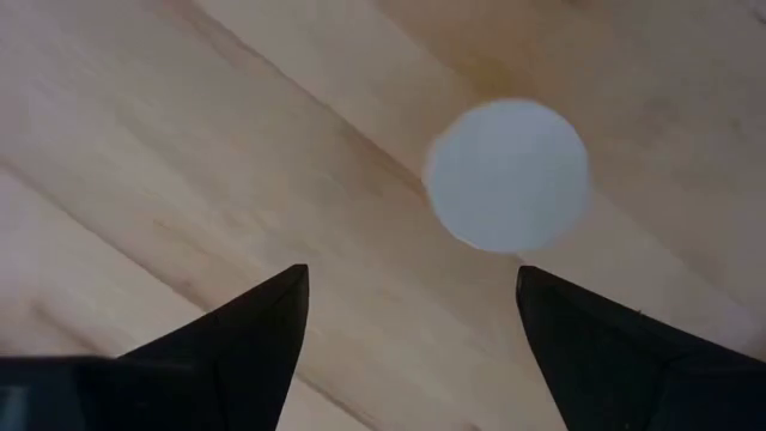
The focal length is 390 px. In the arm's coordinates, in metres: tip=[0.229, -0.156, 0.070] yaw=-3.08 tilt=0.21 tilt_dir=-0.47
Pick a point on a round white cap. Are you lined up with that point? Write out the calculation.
Round white cap: pixel (506, 176)
Where the gripper would land: (438, 217)
Error right in the image ≈ 0.023 m
Error up in the image ≈ 0.030 m
Image right, in the arm's axes = (cos(yaw), sin(yaw)) = (cos(-3.08), sin(-3.08)) = (-0.998, -0.062)
Image up, in the arm's axes = (-sin(yaw), cos(yaw)) = (0.062, -0.998)
Move = error right · image right + error up · image up = 0.023 · (-0.998, -0.062) + 0.030 · (0.062, -0.998) = (-0.021, -0.031) m
Goal = tip + move = (0.229, -0.156) + (-0.021, -0.031) = (0.208, -0.187) m
Distance to move = √((-0.021)² + (-0.031)²) = 0.037 m
Lined up (within 0.02 m)? 0.037 ≥ 0.02, so no
